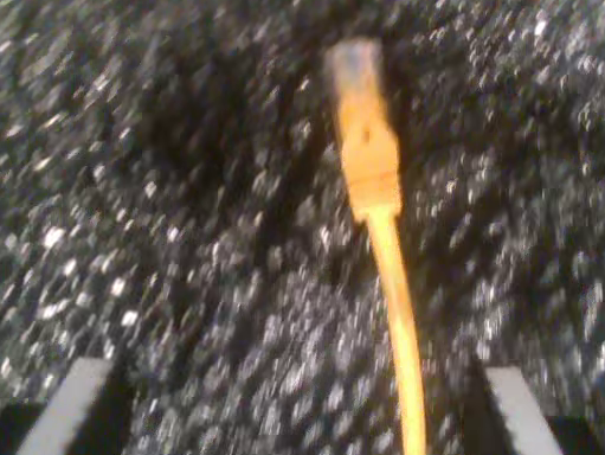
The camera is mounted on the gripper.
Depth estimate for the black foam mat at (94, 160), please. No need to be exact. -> Looks like 17 cm.
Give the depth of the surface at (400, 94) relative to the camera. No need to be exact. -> Around 17 cm.
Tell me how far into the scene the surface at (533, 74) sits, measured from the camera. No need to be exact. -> It's roughly 17 cm from the lens.
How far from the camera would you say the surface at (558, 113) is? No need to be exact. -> 17 cm.
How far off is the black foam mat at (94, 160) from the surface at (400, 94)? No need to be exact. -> That's roughly 7 cm.
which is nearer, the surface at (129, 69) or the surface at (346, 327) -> Should be the surface at (129, 69).
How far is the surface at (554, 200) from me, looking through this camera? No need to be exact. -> That's 18 cm.
